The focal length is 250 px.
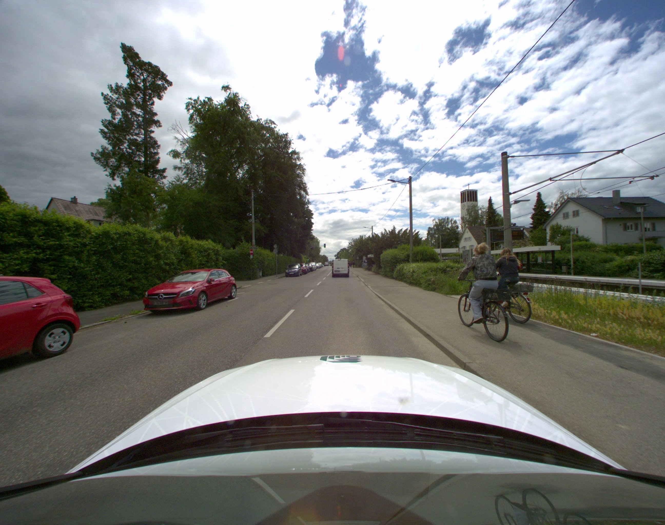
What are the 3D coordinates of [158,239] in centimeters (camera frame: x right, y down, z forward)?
(-867, -106, 1206)

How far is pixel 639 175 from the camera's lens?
35.1 ft

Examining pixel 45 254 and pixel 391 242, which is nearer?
pixel 45 254

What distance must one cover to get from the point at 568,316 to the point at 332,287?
11.0m

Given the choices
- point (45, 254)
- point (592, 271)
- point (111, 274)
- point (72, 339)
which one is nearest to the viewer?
point (72, 339)

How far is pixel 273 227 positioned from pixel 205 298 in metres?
35.6

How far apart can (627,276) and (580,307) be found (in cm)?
1853

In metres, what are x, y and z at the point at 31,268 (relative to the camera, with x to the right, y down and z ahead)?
(-8.74, 0.21, 7.11)

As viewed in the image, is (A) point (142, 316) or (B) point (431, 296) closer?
(A) point (142, 316)

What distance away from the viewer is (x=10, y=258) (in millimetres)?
6600

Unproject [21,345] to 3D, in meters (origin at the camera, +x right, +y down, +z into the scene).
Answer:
(-5.05, 1.34, 3.97)

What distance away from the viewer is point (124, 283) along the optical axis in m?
10.2

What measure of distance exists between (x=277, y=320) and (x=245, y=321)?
847 mm

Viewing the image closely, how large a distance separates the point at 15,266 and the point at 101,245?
2705 millimetres

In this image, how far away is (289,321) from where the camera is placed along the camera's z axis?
6569mm

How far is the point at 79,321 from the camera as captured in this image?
16.0 feet

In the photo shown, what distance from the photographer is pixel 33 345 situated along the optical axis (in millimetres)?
4140

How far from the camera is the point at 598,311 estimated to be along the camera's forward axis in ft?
19.8

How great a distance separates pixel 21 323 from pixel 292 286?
42.1 ft

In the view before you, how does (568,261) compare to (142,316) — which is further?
(568,261)

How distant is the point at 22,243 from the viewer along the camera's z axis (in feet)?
24.0

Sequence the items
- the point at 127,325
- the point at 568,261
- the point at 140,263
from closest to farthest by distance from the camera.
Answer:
the point at 127,325
the point at 140,263
the point at 568,261

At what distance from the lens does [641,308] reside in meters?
5.39
